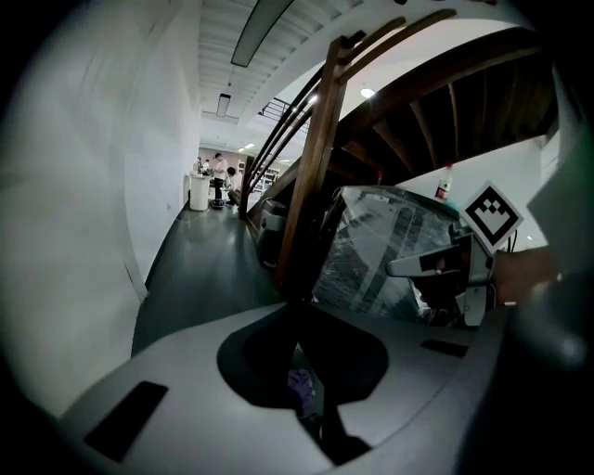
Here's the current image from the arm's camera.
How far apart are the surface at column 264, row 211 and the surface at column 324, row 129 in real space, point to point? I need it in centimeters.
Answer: The distance is about 100.6 centimeters.
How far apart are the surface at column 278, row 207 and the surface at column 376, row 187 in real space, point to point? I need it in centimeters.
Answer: The distance is about 94.9 centimeters.
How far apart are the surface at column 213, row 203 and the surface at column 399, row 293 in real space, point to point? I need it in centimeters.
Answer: The distance is about 384.8 centimeters.
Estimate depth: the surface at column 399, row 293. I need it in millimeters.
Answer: I'd estimate 483 millimeters.
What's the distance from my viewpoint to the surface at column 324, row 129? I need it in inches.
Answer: 32.3 inches from the camera.
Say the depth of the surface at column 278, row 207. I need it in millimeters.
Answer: 1357 millimeters, roughly.
